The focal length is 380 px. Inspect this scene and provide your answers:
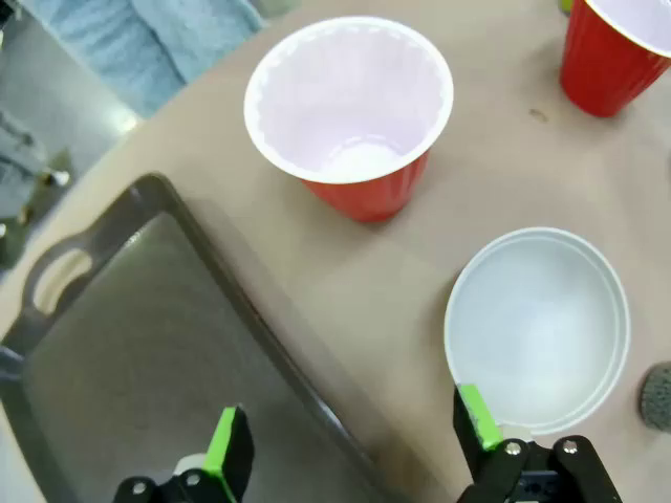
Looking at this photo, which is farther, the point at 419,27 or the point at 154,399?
the point at 419,27

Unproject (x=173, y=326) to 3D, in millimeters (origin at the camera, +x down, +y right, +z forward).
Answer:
(46, -105, 244)

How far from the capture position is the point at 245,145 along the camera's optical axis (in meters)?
0.283

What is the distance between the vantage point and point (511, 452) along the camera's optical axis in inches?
3.30

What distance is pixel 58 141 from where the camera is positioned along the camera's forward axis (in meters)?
0.904

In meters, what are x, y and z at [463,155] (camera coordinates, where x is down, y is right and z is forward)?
(-0.079, 0.104, 0.270)

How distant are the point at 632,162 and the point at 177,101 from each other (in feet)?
1.373

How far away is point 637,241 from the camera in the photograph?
243mm

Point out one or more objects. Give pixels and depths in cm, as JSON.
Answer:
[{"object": "bowl", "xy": [540, 325], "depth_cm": 21.0}, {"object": "cup", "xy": [351, 115], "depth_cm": 24.2}]

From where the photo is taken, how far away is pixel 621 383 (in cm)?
21.8

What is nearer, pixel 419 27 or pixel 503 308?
pixel 503 308

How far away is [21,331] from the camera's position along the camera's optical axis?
0.246 metres

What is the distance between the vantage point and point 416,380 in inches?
9.17

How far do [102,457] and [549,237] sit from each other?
33.9 cm

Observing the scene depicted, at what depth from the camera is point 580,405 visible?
0.179m

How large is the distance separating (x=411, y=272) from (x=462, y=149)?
10.7 cm

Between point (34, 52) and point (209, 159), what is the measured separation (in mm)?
1576
